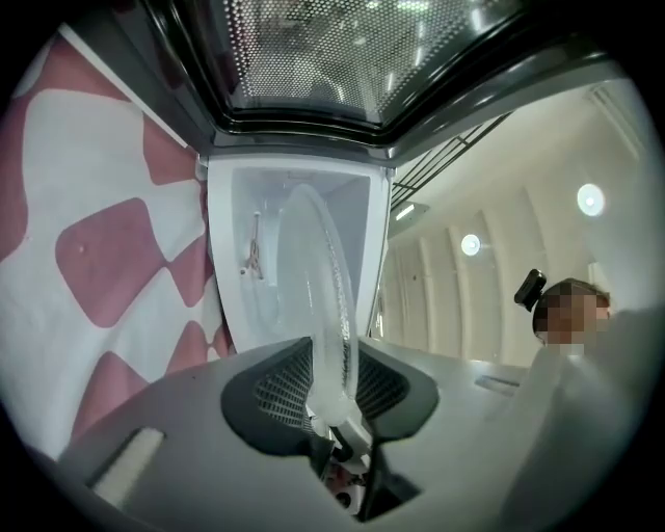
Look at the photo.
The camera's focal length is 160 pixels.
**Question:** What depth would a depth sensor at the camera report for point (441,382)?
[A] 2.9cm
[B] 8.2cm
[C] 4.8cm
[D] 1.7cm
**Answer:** C

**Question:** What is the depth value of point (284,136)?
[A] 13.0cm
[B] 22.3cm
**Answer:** A

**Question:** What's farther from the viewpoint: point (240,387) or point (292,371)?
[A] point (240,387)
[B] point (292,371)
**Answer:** B

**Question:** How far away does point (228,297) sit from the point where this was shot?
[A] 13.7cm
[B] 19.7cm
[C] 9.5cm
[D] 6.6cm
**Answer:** B

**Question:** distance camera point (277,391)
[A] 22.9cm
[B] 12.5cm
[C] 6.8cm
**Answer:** C

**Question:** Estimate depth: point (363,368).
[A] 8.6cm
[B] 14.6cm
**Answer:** A

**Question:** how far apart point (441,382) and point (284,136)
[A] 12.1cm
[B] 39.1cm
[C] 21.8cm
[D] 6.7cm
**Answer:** C

